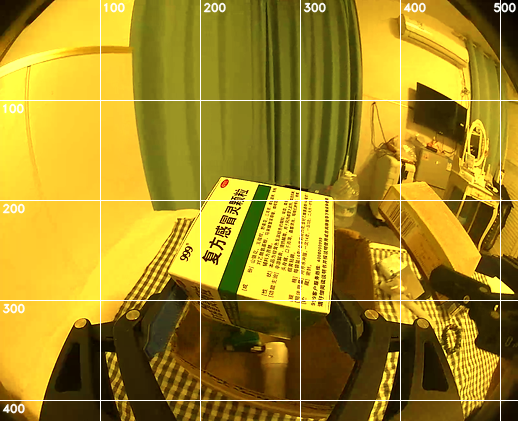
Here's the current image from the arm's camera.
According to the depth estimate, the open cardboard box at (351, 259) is 320mm from the camera.
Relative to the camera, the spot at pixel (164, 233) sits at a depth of 521mm.
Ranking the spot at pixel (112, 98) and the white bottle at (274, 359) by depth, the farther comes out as the spot at pixel (112, 98).
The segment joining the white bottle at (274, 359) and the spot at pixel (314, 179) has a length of 2002mm.
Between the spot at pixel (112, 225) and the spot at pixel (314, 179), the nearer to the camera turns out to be the spot at pixel (112, 225).
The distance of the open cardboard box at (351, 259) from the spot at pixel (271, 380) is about 242mm.
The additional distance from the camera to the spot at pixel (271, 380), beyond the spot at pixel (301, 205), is 112mm.
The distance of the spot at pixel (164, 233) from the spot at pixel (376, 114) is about 1953mm.
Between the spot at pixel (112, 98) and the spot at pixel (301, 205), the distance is 538mm.
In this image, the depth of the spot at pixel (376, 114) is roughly 1383mm.
